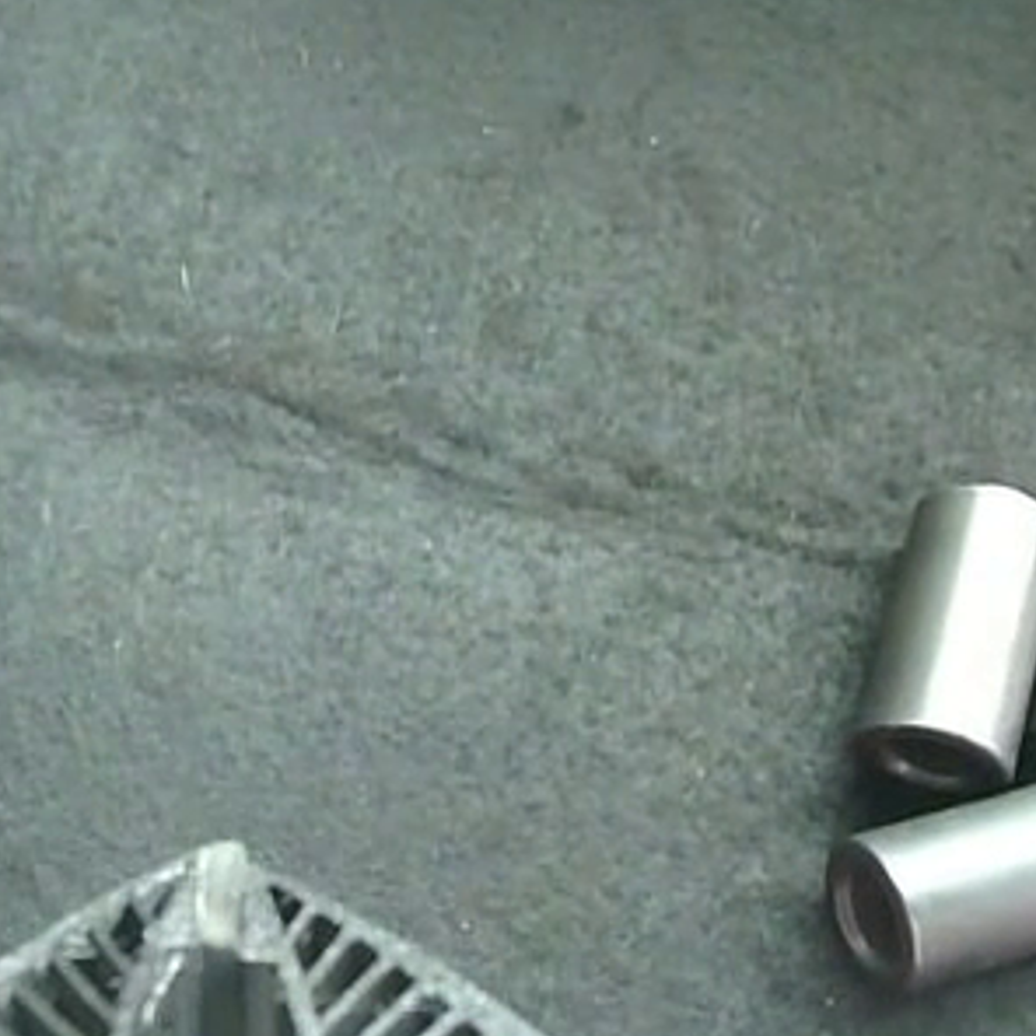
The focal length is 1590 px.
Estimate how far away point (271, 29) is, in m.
0.224
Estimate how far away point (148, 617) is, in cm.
18.7
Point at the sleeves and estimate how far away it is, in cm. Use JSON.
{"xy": [1020, 880], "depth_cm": 17.1}
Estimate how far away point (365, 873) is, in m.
0.179
